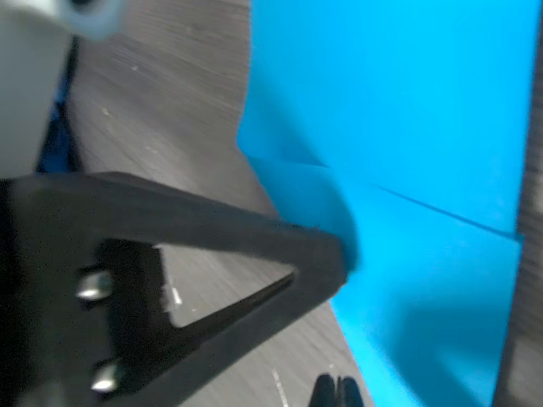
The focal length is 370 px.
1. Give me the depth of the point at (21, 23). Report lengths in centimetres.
10.3cm
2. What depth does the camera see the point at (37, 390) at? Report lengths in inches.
3.7in
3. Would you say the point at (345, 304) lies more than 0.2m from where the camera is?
no
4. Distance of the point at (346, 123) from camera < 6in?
yes
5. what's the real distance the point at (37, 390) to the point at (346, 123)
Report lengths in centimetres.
9.2cm
